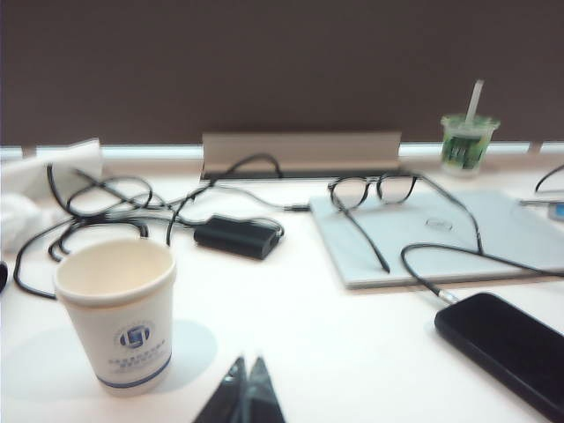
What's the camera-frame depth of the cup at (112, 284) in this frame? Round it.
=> 0.30 m.
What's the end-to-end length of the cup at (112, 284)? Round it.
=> 0.11 m.
